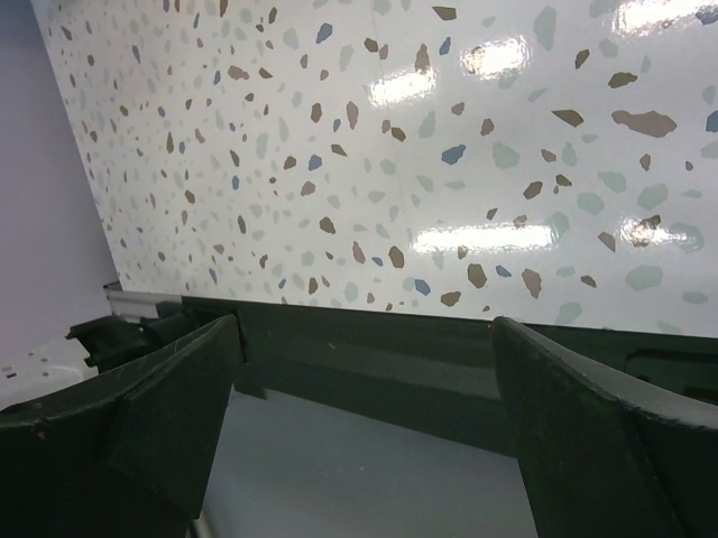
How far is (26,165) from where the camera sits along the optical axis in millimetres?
665

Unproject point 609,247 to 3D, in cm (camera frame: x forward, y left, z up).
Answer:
(26.3, -14.5, 1.7)

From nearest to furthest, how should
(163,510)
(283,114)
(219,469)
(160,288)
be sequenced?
(163,510) → (283,114) → (160,288) → (219,469)

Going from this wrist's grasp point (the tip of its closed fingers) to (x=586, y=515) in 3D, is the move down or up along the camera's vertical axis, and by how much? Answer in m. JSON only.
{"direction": "down", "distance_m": 0.029}

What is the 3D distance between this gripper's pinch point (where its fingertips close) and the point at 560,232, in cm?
18.4

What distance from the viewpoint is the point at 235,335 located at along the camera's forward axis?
14.7cm

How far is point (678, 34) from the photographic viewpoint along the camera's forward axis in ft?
0.71

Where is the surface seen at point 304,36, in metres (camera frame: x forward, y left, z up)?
(0.356, 0.052, 0.195)

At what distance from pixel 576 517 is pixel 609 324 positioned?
0.22 meters

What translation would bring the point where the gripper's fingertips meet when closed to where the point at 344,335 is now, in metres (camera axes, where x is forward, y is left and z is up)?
(0.277, 0.021, -0.040)

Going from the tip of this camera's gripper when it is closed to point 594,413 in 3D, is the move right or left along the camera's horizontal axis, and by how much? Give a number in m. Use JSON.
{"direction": "right", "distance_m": 0.044}

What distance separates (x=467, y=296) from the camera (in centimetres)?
33.4

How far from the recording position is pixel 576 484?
0.09 meters

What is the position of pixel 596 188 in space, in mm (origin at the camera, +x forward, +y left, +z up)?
(258, -135, 51)

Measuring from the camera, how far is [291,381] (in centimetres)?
50.0

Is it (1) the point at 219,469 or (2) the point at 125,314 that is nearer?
(1) the point at 219,469

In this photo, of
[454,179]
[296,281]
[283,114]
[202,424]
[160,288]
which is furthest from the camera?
[160,288]

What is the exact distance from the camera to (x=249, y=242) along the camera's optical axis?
1.581ft

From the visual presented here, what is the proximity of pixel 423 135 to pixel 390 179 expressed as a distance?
4.4cm

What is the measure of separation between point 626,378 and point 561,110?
21.2 centimetres

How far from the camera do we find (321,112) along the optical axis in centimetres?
36.8

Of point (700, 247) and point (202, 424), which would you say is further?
point (700, 247)

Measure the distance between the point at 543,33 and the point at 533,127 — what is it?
5.2cm

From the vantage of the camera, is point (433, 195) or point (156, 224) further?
point (156, 224)

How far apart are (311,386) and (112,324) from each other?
0.796 ft

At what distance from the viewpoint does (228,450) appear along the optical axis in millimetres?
653

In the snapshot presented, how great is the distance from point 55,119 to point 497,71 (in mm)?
718
